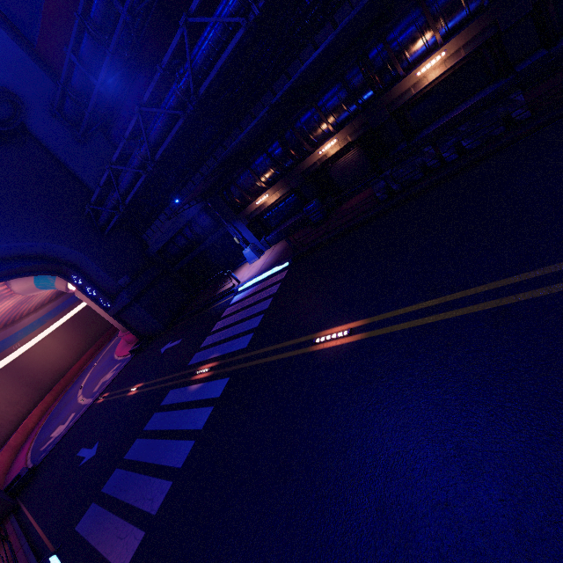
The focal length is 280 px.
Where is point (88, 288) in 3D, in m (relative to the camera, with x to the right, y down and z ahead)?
(-16.70, 0.65, 24.34)

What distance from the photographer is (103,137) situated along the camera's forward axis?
73.8 ft

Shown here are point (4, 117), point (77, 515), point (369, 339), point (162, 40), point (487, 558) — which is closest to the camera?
point (487, 558)

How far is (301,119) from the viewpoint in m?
14.2

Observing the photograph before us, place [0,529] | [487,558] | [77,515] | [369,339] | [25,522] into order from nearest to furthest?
1. [487,558]
2. [369,339]
3. [77,515]
4. [25,522]
5. [0,529]

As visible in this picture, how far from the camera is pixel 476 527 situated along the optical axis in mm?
3117

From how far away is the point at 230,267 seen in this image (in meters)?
22.7

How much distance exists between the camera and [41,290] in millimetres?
31453

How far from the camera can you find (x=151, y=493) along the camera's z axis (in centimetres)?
766

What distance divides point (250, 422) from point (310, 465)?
245 centimetres

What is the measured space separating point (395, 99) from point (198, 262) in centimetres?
1780

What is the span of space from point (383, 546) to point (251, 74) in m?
16.9

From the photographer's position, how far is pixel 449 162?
33.7ft

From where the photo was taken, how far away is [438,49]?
10844 mm

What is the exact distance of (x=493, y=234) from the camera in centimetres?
631

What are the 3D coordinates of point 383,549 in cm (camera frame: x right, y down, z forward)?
(128, 334, 351)

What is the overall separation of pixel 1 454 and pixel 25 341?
889 inches

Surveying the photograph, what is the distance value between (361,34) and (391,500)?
1456 cm

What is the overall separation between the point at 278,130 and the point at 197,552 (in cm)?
1578

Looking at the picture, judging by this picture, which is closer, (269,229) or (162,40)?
(269,229)

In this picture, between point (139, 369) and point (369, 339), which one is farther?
point (139, 369)

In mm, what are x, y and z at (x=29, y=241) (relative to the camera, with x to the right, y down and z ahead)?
(-17179, -2728, 19188)

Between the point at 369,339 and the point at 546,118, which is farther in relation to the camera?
the point at 546,118
